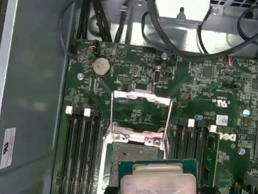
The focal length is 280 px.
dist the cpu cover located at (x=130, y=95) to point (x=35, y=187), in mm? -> 137mm
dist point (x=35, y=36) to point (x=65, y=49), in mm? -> 69mm
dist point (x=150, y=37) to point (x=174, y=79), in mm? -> 62mm
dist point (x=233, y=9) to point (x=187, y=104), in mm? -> 132mm
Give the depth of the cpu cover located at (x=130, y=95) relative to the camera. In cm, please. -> 31.6cm
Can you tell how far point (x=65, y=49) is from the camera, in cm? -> 29.8cm
